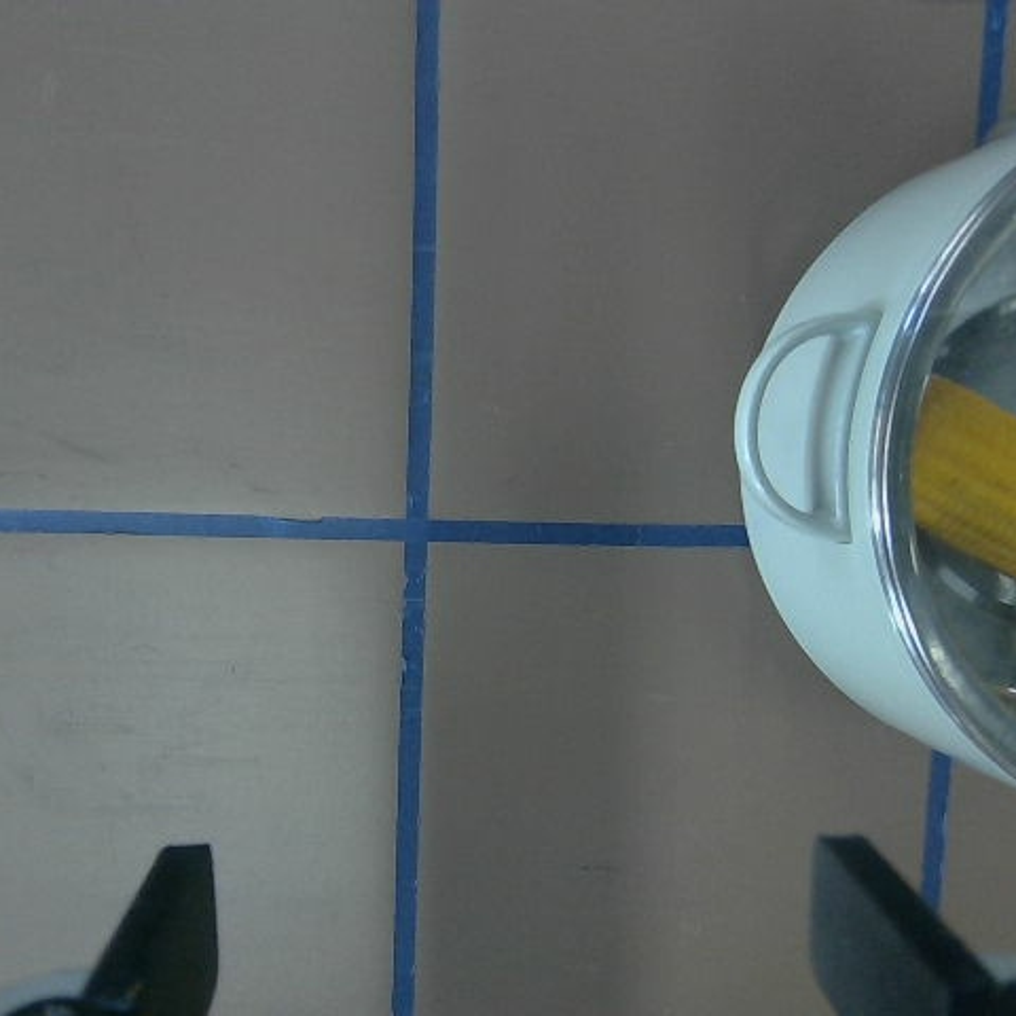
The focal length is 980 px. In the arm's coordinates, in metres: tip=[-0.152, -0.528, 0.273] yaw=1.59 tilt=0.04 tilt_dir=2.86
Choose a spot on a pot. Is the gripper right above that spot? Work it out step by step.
Pot: at (828, 593)
Where the gripper would land: (451, 599)
Offset right in the image ≈ 0.126 m
Offset up in the image ≈ 0.017 m
Image right, in the arm's axes = (cos(yaw), sin(yaw)) = (cos(1.59), sin(1.59)) = (-0.019, 1.000)
Image up, in the arm's axes = (-sin(yaw), cos(yaw)) = (-1.000, -0.019)
Move = offset right · image right + offset up · image up = 0.126 · (-0.019, 1.000) + 0.017 · (-1.000, -0.019) = (-0.019, 0.126) m
Goal = tip + move = (-0.152, -0.528) + (-0.019, 0.126) = (-0.171, -0.402) m
Length of the move = √((-0.019)² + 0.126²) = 0.127 m
Lined up (within 0.02 m)? 0.127 ≥ 0.02, so no
